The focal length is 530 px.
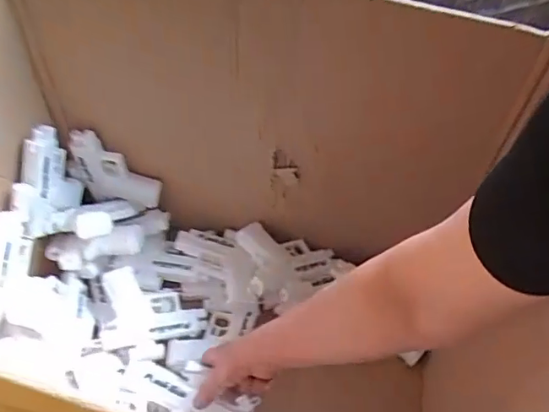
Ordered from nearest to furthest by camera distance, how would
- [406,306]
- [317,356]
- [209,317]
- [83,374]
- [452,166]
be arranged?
[406,306] → [317,356] → [83,374] → [209,317] → [452,166]

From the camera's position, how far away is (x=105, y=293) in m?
0.748

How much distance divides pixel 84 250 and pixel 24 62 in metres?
0.253

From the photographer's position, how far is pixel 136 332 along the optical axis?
0.714 metres

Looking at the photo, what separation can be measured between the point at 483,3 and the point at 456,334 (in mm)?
873

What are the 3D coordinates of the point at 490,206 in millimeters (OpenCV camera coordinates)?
(127, 0, 311)

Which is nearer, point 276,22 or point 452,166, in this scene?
point 276,22

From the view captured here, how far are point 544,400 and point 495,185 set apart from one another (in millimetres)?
221

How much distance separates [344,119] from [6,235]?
0.478m

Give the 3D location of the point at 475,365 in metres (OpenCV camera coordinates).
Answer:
(0.182, 0.144, 0.476)

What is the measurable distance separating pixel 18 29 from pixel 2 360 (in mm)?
391

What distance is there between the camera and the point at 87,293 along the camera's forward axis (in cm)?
75.6

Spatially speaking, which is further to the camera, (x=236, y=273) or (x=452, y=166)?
(x=452, y=166)

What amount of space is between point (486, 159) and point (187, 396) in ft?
2.097

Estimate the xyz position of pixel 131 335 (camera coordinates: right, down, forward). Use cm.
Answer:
(-19.3, 17.4, 71.0)

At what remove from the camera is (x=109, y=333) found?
699 millimetres

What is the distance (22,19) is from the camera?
0.597 metres

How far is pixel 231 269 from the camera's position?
77.8 centimetres

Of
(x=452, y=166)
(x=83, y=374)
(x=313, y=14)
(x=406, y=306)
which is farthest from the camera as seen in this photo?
(x=452, y=166)

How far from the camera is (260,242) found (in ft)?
2.550

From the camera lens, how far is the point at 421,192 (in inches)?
36.99

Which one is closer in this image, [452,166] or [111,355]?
[111,355]

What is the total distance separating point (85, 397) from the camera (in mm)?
680
